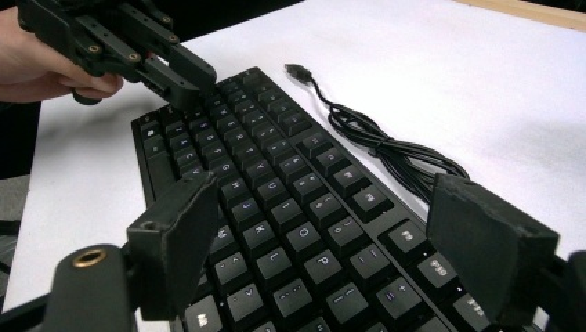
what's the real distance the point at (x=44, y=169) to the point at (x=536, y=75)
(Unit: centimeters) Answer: 42.8 centimeters
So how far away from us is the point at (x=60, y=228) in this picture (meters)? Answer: 0.210 meters
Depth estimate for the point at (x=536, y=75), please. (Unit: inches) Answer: 9.8 inches
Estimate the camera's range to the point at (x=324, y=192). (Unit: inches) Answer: 6.8 inches
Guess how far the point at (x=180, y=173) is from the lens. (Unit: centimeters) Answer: 20.5 centimeters
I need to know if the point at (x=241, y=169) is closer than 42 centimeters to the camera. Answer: yep
